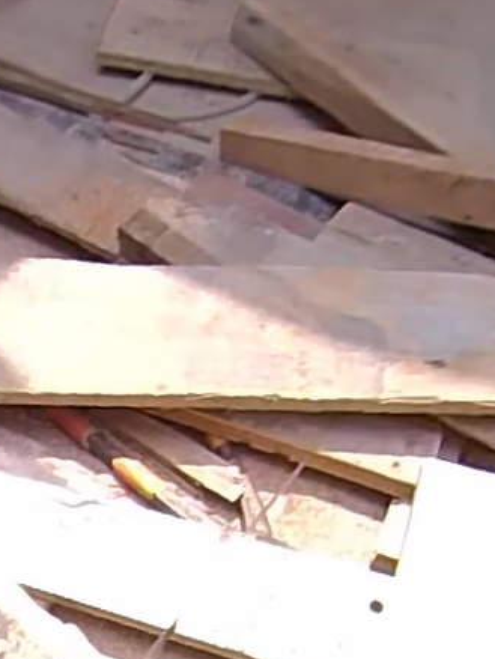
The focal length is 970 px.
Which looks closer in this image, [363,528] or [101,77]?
[363,528]

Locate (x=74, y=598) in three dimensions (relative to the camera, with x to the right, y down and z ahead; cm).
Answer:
(-9.0, 14.0, 48.9)

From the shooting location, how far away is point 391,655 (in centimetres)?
50.1

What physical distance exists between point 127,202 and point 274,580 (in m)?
0.325

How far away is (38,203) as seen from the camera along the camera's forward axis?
712 millimetres

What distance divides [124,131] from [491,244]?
0.294 m

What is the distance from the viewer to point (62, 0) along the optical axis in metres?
1.035

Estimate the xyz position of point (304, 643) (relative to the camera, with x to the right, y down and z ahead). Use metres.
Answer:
(0.030, 0.162, 0.494)

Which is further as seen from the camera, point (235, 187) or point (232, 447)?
point (235, 187)

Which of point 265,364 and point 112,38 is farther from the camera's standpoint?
point 112,38

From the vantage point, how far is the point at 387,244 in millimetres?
713

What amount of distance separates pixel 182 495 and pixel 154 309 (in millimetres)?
116

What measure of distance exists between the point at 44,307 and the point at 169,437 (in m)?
0.112

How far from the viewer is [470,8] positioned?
40.67 inches

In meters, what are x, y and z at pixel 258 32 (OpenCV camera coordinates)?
(0.007, -0.265, 0.905)

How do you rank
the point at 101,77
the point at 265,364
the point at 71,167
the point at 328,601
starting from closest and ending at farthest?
the point at 328,601 < the point at 265,364 < the point at 71,167 < the point at 101,77

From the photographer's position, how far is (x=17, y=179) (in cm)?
73.4

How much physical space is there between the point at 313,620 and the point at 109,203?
0.353m

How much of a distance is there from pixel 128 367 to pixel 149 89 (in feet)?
1.358

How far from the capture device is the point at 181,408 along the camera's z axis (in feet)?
1.921

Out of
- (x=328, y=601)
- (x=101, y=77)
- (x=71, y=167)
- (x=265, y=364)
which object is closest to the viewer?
(x=328, y=601)

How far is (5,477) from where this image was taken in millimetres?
540

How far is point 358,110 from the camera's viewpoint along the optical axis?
848 mm
